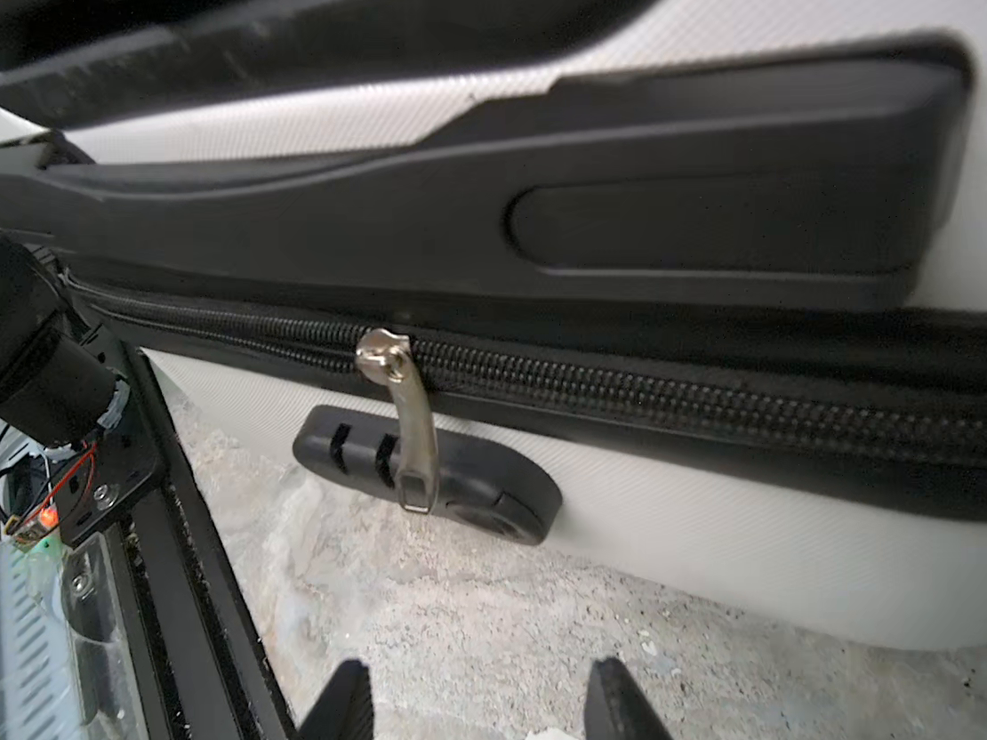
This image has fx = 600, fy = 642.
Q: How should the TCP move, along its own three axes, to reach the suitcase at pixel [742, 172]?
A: right: 3.2 centimetres / up: 7.4 centimetres / forward: 0.8 centimetres
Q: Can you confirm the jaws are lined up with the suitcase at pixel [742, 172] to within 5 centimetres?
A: no
